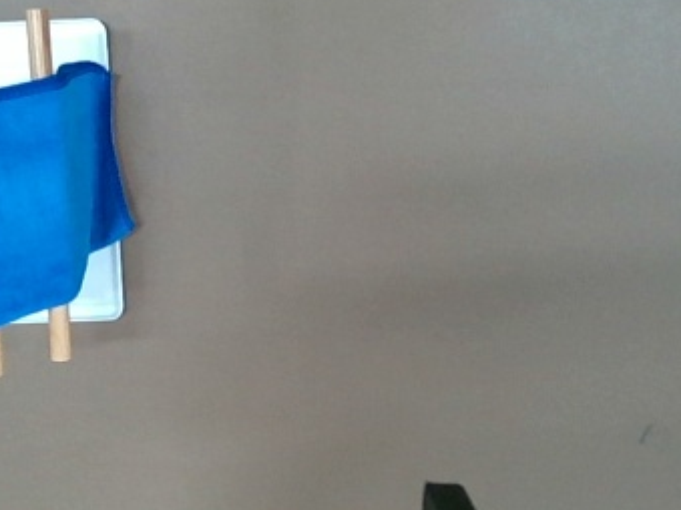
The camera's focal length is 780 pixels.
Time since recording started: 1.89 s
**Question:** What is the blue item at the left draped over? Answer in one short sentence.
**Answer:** The blue cloth is draped over light-coloured rods and a white tray-like object.

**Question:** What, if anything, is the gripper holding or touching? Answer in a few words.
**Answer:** Nothing that can be seen

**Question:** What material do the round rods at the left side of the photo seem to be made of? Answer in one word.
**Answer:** Wood

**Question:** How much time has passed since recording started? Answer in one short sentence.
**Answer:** 1.89 s have passed since recording started.

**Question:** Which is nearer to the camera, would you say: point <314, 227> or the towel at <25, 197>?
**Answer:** The towel at <25, 197>.

